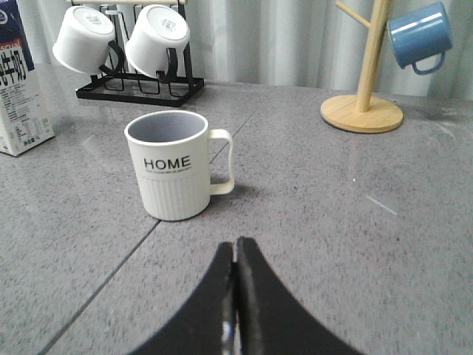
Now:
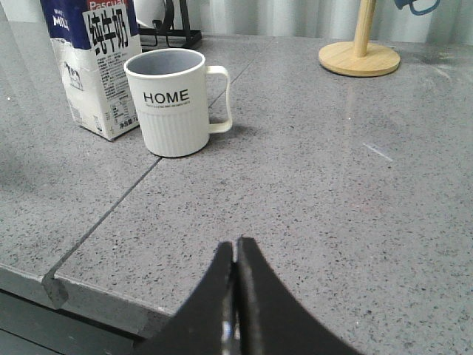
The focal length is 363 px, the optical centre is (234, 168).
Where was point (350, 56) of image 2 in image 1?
[353, 111]
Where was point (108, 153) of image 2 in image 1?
[104, 214]
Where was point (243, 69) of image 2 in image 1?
[245, 120]
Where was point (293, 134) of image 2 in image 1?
[296, 196]
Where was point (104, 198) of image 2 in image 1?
[98, 268]
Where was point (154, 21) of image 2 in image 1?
[157, 72]
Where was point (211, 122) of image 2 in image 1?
[212, 181]
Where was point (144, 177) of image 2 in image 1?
[141, 243]
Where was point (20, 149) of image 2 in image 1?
[14, 207]
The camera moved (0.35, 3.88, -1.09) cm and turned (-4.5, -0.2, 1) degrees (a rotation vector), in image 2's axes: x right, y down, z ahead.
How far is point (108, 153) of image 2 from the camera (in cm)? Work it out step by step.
Match in image 1: (104, 214)
Lens distortion: small
Corrected for the turn = (104, 214) rotated by (4.5, 0.2, -1) degrees = (107, 187)
Parallax in y = 187 − 153 = 34 px
Pixels from centre = 187 − 168 = 19 px
Depth = (focal length × move down − pixels from centre × move ahead) / parallax = (363 × 3.88 − 19 × (-1.09)) / 34 = (1408.44 − (-20.71)) / 34 = 1429.15 / 34 = 42.0 cm
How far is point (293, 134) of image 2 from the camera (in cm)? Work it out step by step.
Match in image 1: (296, 196)
Lens distortion: small
Corrected for the turn = (296, 196) rotated by (4.5, 0.2, -1) degrees = (297, 166)
Parallax in y = 166 − 134 = 32 px
Pixels from centre = 166 − 168 = -2 px
Depth = (focal length × move down − pixels from centre × move ahead) / parallax = (363 × 3.88 − (-2) × (-1.09)) / 32 = (1408.44 − 2.18) / 32 = 1406.26 / 32 = 43.9 cm
